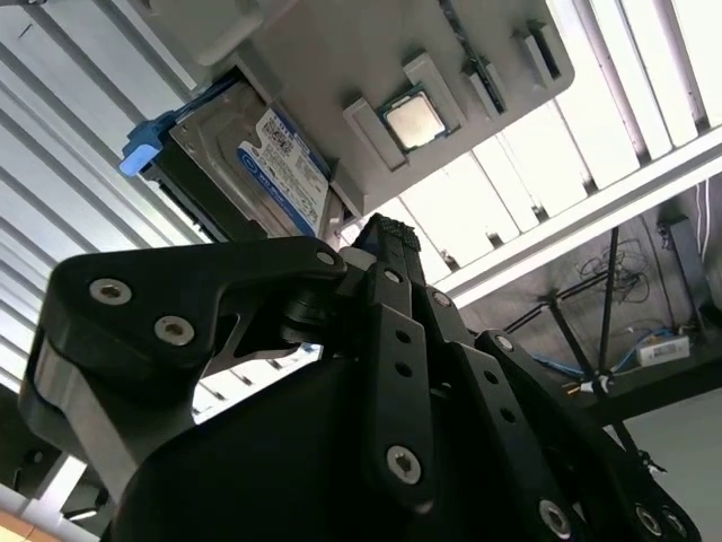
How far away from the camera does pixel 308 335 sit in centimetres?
10.9

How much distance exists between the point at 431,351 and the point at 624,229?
1361mm

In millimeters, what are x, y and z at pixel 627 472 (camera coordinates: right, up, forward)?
(54, -41, 88)

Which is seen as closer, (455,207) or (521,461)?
(521,461)

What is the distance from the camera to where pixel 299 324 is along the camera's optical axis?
10.8 cm

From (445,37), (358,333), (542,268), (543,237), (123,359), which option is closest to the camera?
(123,359)

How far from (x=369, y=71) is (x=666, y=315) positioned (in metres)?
1.501

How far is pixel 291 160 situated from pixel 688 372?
174.5 cm

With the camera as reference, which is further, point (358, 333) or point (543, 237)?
point (543, 237)

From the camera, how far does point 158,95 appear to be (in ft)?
1.008

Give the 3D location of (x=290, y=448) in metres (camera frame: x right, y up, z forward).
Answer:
(-0.010, -0.027, 0.066)

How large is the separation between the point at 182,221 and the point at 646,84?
1.156ft

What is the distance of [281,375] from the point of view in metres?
0.446

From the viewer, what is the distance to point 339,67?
0.286 metres

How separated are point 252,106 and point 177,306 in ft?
0.654

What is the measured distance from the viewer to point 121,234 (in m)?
0.367

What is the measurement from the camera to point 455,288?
0.389 m

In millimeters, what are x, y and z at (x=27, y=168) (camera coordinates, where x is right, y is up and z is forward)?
(-253, 76, 338)

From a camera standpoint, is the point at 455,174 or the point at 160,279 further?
the point at 455,174

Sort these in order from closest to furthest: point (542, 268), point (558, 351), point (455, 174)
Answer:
point (455, 174), point (542, 268), point (558, 351)

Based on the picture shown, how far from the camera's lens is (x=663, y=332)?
143.8cm

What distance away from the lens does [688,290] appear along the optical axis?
132.2 cm

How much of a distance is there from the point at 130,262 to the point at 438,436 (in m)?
0.064
